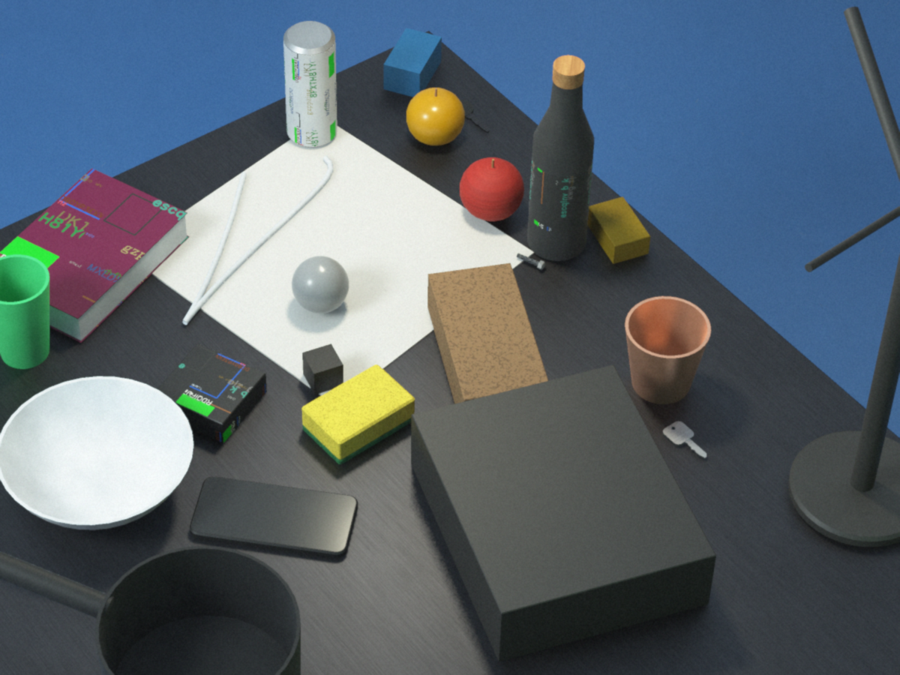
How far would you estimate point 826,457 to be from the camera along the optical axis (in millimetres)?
2246

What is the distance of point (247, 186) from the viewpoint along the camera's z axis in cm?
250.3

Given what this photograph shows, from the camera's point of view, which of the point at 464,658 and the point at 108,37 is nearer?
the point at 464,658

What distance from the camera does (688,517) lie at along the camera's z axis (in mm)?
2120

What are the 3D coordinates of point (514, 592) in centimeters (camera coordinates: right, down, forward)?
(5.5, 21.8, 206.0)

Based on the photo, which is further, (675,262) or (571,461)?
(675,262)

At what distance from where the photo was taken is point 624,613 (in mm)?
2106

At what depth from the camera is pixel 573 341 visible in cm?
236.1

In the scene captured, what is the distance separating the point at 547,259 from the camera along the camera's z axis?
2436 millimetres

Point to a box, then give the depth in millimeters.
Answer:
[618,230], 2434 millimeters

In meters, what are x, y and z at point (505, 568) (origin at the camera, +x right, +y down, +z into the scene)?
(0.047, 0.199, 2.077)

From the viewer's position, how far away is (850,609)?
2.141m

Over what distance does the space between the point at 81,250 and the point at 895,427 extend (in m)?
1.239

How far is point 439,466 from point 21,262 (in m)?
0.460

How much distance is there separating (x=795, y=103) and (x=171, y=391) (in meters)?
1.593

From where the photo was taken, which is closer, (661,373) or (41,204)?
(661,373)

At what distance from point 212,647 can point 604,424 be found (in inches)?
16.08

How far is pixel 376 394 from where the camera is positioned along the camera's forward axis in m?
2.265

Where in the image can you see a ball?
[320, 284]
